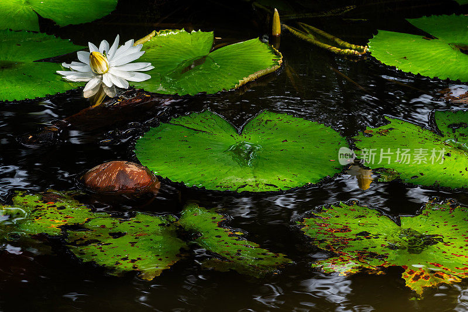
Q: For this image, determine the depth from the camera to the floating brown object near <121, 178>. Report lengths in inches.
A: approx. 35.3 in
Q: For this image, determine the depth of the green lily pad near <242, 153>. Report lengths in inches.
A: approx. 37.3 in
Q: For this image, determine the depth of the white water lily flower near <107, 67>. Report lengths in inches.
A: approx. 40.6 in
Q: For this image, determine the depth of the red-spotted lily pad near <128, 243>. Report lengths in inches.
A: approx. 31.0 in
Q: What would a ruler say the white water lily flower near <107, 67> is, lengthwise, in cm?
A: approx. 14.6 cm
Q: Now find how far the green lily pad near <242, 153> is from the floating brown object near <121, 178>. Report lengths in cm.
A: approx. 17.8 cm
